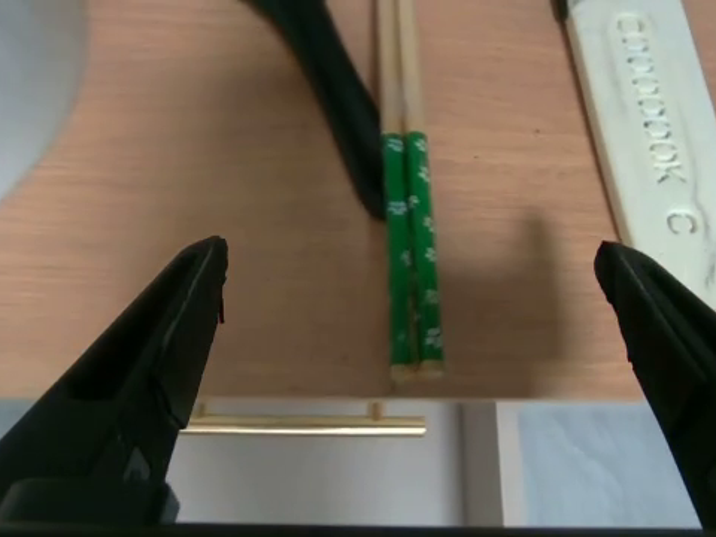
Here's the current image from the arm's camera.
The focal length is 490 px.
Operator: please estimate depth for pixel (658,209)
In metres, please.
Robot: Its depth is about 0.172 metres.
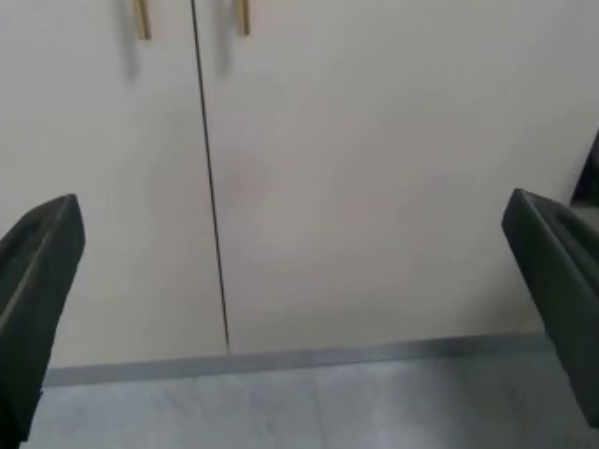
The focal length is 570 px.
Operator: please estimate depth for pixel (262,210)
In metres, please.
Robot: Its depth is about 0.623 metres.
